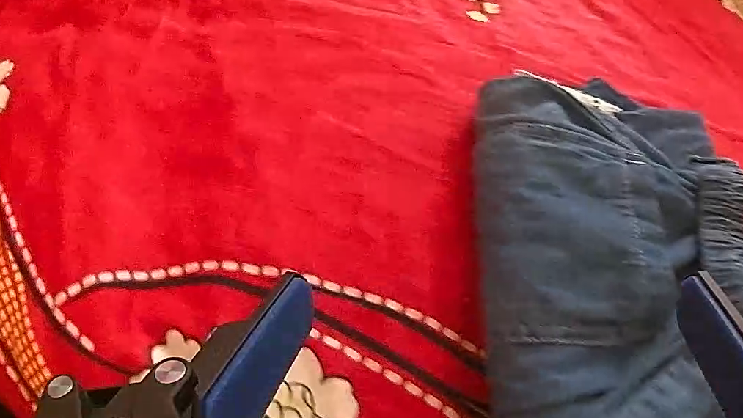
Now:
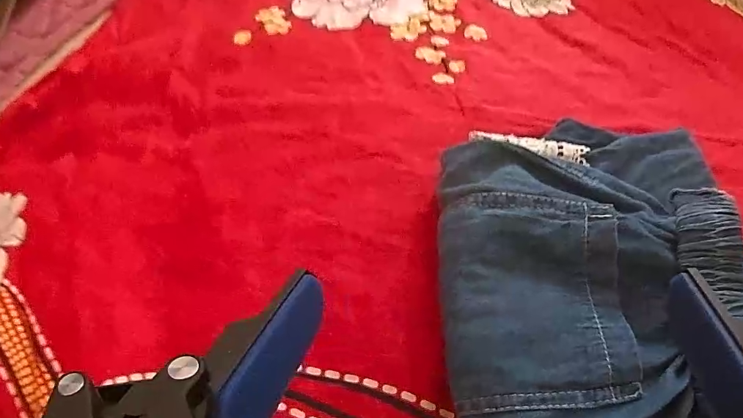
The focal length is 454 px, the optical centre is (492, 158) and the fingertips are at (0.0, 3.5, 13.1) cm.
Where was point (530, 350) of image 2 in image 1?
[572, 282]
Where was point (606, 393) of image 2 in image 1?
[638, 335]
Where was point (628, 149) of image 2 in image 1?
[650, 119]
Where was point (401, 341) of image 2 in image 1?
[428, 264]
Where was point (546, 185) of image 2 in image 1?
[584, 129]
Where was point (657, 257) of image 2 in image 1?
[684, 204]
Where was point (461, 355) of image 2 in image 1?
[501, 279]
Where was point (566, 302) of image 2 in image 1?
[610, 236]
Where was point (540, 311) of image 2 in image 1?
[585, 242]
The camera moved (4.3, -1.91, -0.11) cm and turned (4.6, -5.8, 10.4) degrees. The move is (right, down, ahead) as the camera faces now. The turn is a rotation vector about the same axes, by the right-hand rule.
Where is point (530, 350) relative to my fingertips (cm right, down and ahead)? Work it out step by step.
In image 1: (572, 282)
Lens distortion: small
With the camera's turn undone = (572, 282) rotated by (-4.6, 5.8, -10.4) degrees = (649, 304)
Shift in x = 649 - 530 = 119 px
Pixels from centre = 649 - 492 = 157 px
Depth = (focal length × move right - pixels from centre × move ahead) / shift = (454 × 4.3 - 157 × (-0.11)) / 119 = (1952.2 - (-17.27)) / 119 = 1969.47 / 119 = 16.6 cm
Right of the camera ≈ 1.5 cm
Down from the camera ≈ 7.5 cm
From the fingertips = (right, down, depth) - fingertips = (1.5, 7.5, 16.6) - (0.0, 3.5, 13.1) = (1.5, 4.0, 3.5) cm
Is that point where the fingertips would close? no
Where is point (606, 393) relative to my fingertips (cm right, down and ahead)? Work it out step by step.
In image 1: (638, 335)
Lens distortion: large, but it has little effect on this depth
With the camera's turn undone = (638, 335) rotated by (-4.6, 5.8, -10.4) degrees = (732, 351)
Shift in x = 732 - 606 = 126 px
Pixels from centre = 732 - 492 = 240 px
Depth = (focal length × move right - pixels from centre × move ahead) / shift = (454 × 4.3 - 240 × (-0.11)) / 126 = (1952.2 - (-26.4)) / 126 = 1978.6 / 126 = 15.7 cm
Right of the camera ≈ 4.5 cm
Down from the camera ≈ 9.2 cm
From the fingertips = (right, down, depth) - fingertips = (4.5, 9.2, 15.7) - (0.0, 3.5, 13.1) = (4.5, 5.7, 2.6) cm
Is that point where the fingertips would close? no
